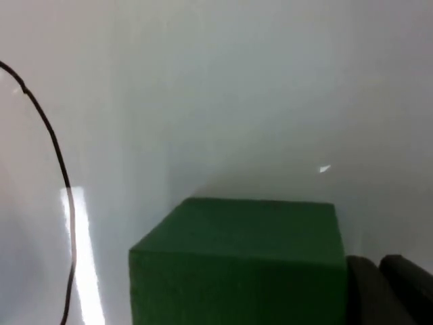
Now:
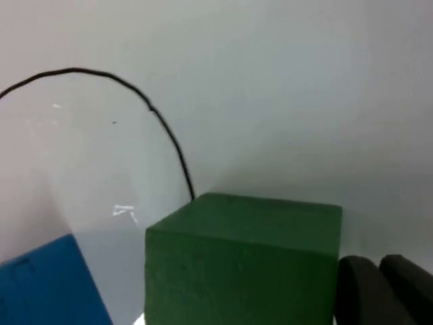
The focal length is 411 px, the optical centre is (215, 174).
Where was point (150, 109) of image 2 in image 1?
[24, 91]
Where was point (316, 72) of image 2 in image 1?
[189, 63]
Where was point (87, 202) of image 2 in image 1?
out of view
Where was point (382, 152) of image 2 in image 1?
[249, 147]
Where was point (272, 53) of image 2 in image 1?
[147, 41]
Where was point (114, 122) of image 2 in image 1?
out of view
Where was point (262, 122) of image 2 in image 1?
[138, 112]
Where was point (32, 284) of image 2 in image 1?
out of view
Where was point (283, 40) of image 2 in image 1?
[157, 29]
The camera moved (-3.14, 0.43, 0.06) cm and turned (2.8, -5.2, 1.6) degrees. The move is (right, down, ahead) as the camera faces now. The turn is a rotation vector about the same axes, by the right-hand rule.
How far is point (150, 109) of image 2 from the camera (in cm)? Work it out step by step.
In image 1: (24, 91)
Lens distortion: small
Corrected for the turn = (24, 91) rotated by (-2.8, 5.2, -1.6) degrees = (67, 119)
Shift in x = 67 - 150 = -83 px
Pixels from centre = 67 - 215 = -148 px
Depth = (focal length * move right - pixels from centre * move ahead) / shift = (411 * (-3.14) - (-148) * 0.06) / (-83) = (-1290.54 - (-8.88)) / (-83) = -1281.66 / (-83) = 15.4 cm
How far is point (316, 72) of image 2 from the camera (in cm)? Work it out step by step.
In image 1: (189, 63)
Lens distortion: small
Corrected for the turn = (189, 63) rotated by (-2.8, 5.2, -1.6) degrees = (224, 85)
Shift in x = 224 - 316 = -92 px
Pixels from centre = 224 - 215 = 9 px
Depth = (focal length * move right - pixels from centre * move ahead) / shift = (411 * (-3.14) - 9 * 0.06) / (-92) = (-1290.54 - 0.54) / (-92) = -1291.08 / (-92) = 14.0 cm
